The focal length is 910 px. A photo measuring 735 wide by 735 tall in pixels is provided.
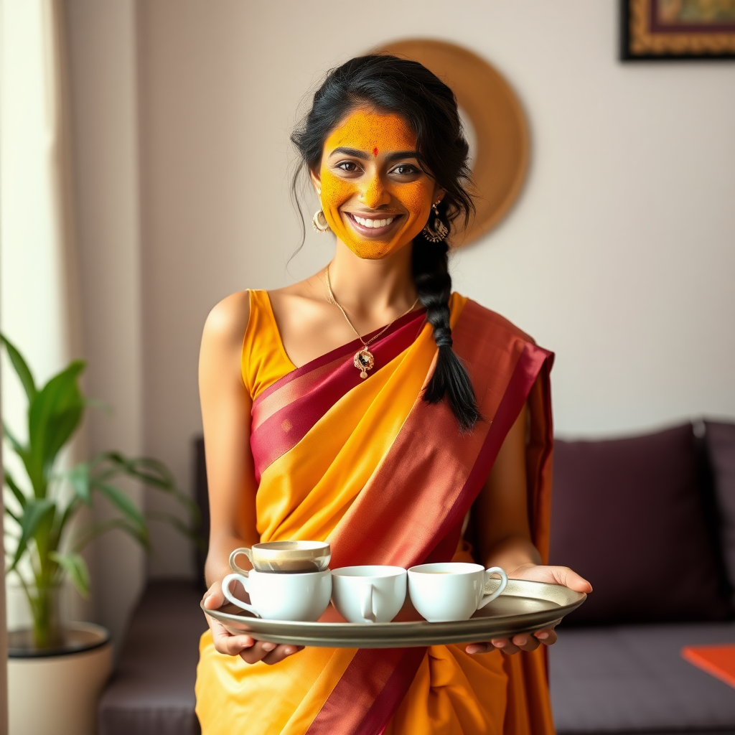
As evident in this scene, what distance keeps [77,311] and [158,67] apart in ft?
2.81

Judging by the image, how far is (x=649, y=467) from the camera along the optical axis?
276 cm

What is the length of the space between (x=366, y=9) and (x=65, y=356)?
1.46 m

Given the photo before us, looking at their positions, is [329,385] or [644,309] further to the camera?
[644,309]

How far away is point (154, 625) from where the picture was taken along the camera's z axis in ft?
8.35

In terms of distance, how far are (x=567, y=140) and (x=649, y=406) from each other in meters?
0.94

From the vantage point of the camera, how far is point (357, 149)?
1224mm

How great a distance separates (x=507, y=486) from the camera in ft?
4.52

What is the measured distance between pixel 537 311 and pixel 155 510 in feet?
4.71

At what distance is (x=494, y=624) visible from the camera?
999 millimetres

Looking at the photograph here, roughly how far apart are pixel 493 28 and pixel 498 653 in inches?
90.6

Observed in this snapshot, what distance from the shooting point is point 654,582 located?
8.68 ft

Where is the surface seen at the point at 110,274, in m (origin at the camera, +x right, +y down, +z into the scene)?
(-0.81, -0.29, 2.87)

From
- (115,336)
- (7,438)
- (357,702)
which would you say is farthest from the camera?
(115,336)

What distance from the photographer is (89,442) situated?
290 centimetres

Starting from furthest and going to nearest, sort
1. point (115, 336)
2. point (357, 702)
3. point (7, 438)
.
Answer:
point (115, 336) → point (7, 438) → point (357, 702)

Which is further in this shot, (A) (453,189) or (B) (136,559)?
(B) (136,559)

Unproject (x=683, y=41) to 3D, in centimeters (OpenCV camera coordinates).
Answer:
(104, -108, 302)

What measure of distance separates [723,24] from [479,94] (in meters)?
0.86

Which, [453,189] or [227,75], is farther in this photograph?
[227,75]

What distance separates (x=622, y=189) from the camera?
3.05 metres

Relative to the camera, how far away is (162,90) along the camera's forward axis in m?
2.96

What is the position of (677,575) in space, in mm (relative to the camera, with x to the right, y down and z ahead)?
(903, 606, 2664)
